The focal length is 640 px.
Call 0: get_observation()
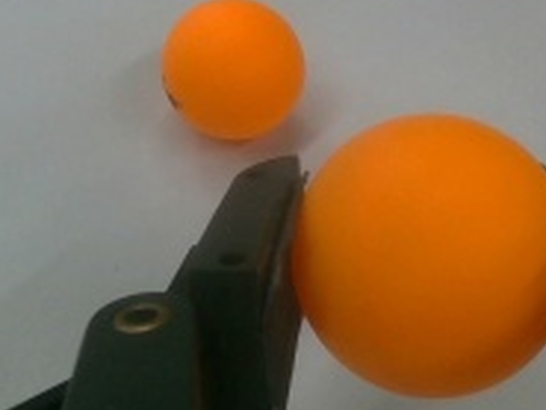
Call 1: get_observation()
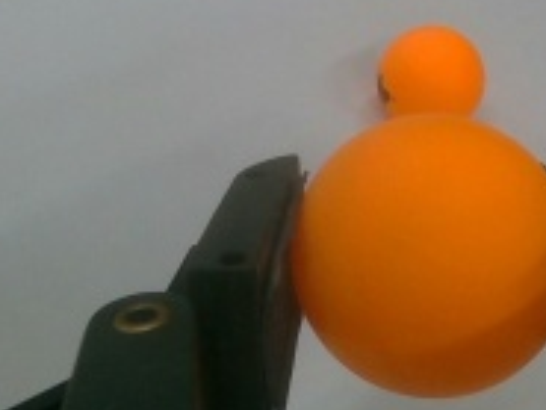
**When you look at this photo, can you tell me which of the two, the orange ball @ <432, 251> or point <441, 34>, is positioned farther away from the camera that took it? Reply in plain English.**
Measured from the camera, the farther of the orange ball @ <432, 251> and point <441, 34> is point <441, 34>.

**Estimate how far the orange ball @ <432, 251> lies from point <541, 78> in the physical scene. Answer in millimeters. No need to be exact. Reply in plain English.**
The actual distance between point <541, 78> and the orange ball @ <432, 251> is close to 239 millimeters.

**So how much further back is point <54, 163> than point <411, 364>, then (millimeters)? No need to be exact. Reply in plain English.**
With point <411, 364> set to zero depth, point <54, 163> sits at 145 millimeters.

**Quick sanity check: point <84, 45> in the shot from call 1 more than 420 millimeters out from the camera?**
nope

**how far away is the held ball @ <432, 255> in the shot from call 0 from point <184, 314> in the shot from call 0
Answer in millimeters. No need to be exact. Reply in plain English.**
Measured in 3D, the distance from point <184, 314> in the shot from call 0 to the held ball @ <432, 255> in the shot from call 0 is 26 millimeters.

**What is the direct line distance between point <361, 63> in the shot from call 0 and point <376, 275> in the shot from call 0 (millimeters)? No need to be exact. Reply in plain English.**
The Euclidean distance from point <361, 63> in the shot from call 0 to point <376, 275> in the shot from call 0 measures 159 millimeters.

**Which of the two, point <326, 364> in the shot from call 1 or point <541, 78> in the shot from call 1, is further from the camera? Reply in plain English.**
Between point <326, 364> in the shot from call 1 and point <541, 78> in the shot from call 1, the object deeper in the scene is point <541, 78> in the shot from call 1.

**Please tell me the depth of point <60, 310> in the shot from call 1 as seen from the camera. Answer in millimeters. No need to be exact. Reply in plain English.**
The depth of point <60, 310> in the shot from call 1 is 193 millimeters.

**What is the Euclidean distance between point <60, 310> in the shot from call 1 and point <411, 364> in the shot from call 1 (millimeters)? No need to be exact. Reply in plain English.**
The direct distance between point <60, 310> in the shot from call 1 and point <411, 364> in the shot from call 1 works out to 143 millimeters.

